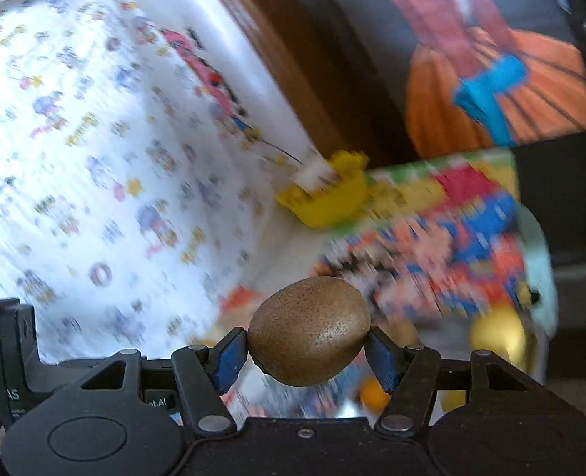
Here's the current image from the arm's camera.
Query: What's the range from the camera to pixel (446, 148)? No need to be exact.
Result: It's roughly 0.82 meters from the lens.
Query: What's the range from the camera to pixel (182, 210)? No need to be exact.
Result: It's roughly 0.51 meters from the lens.
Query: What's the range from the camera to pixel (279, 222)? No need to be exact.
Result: It's roughly 0.71 meters from the lens.
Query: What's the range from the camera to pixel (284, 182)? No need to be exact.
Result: It's roughly 0.74 meters from the lens.
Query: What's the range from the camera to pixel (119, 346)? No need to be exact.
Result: It's roughly 0.40 meters from the lens.
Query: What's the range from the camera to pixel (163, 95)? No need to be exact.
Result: It's roughly 0.52 meters from the lens.
